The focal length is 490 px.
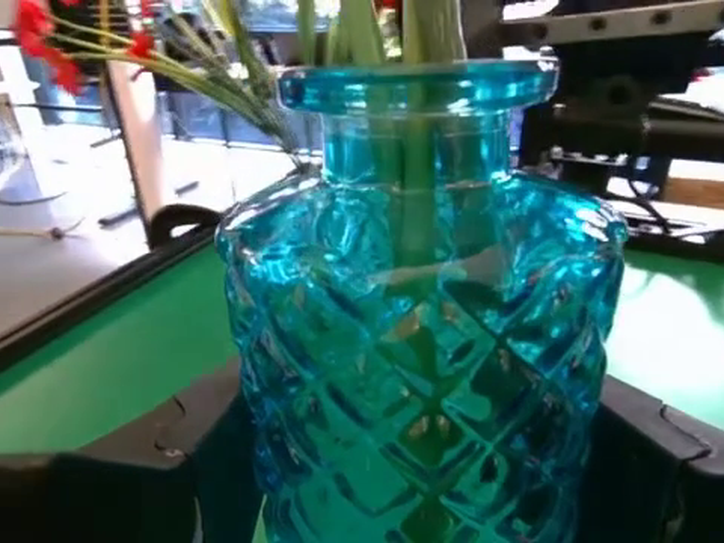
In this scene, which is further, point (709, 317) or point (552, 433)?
point (709, 317)

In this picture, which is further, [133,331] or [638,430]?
[133,331]

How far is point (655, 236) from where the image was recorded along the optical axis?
0.52 metres

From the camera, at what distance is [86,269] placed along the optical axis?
230.4 centimetres

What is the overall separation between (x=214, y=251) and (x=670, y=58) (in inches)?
17.44

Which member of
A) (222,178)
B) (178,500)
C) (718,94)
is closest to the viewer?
(178,500)

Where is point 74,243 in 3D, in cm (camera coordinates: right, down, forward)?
(-150.6, -14.6, 255.1)

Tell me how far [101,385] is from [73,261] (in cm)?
236.7

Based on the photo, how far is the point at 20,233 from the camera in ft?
8.70

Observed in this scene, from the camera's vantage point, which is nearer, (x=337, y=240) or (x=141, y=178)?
(x=337, y=240)

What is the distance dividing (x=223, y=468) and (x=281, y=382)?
1.3cm

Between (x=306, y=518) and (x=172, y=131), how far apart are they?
3.97m

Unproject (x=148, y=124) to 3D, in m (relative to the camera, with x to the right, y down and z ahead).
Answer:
(-0.874, -0.602, 2.000)

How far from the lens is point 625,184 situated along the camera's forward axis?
0.53 metres

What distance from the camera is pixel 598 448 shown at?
72 mm

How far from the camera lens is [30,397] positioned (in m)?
0.33

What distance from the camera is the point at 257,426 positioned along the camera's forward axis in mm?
70

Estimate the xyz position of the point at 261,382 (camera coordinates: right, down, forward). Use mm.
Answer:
(-14, 15, 68)

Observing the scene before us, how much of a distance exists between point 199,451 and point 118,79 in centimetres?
216.7

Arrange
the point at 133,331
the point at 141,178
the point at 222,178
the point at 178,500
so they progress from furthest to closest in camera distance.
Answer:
1. the point at 222,178
2. the point at 141,178
3. the point at 133,331
4. the point at 178,500

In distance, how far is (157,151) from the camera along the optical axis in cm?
207.3

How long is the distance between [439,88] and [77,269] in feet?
8.61

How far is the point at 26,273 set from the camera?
2253 mm
